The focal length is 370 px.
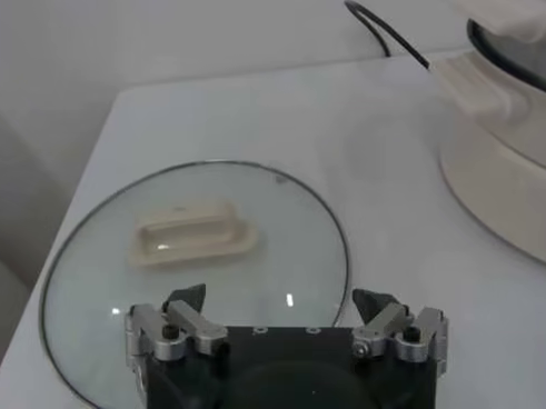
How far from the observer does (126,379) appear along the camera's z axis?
0.896 ft

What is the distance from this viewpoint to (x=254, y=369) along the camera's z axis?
0.14 meters

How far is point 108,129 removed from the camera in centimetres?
51.7

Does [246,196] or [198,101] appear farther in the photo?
[198,101]

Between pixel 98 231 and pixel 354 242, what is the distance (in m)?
0.26

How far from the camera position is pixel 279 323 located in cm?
29.9

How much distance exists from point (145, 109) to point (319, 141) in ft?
0.90

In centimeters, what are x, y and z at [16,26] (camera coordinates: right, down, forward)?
(-37.3, -25.9, 51.4)

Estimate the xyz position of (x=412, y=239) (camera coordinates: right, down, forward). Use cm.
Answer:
(13.2, 3.3, 35.2)

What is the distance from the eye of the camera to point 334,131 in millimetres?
476

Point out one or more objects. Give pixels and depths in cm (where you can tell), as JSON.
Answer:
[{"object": "round glass lid", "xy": [192, 267]}, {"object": "cream handle", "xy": [194, 232], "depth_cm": 31.0}]

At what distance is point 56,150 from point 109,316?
0.48 meters

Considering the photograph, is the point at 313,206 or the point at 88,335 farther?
the point at 313,206

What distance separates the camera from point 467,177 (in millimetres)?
355

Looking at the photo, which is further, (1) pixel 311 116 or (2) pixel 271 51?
(2) pixel 271 51

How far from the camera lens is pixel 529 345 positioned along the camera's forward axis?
0.28 meters

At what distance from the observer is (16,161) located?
2.174 feet

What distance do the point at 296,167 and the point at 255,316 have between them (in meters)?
0.19
